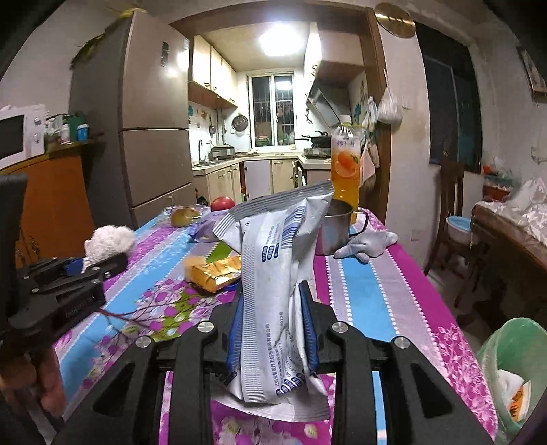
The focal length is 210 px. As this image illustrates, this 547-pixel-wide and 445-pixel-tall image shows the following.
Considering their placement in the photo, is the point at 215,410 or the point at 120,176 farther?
the point at 120,176

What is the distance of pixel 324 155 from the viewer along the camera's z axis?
196.6cm

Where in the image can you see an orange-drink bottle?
(345,164)

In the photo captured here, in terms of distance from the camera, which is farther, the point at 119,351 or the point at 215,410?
the point at 119,351

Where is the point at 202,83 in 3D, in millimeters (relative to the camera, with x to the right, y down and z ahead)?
(-715, -1525, 1648)

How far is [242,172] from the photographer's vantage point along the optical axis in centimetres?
292.6

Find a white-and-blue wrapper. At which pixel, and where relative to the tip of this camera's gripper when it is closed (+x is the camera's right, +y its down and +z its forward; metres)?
[273,274], offset (-0.001, -0.018, -0.033)

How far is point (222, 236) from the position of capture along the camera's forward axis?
0.441ft

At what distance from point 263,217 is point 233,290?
22.8 cm

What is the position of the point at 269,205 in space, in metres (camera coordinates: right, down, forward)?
(-0.002, -0.017, 0.131)

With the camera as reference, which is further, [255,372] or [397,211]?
[397,211]

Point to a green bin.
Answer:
(506, 356)

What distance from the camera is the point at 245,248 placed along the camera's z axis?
114 millimetres

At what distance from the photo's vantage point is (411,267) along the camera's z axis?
351 millimetres

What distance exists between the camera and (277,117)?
3185 millimetres

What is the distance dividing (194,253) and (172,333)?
0.23 metres

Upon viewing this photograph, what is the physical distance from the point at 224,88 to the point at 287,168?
1.47 metres

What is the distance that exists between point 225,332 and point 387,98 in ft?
4.88

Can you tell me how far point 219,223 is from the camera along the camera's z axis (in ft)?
0.45

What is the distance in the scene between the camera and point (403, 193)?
1270 millimetres
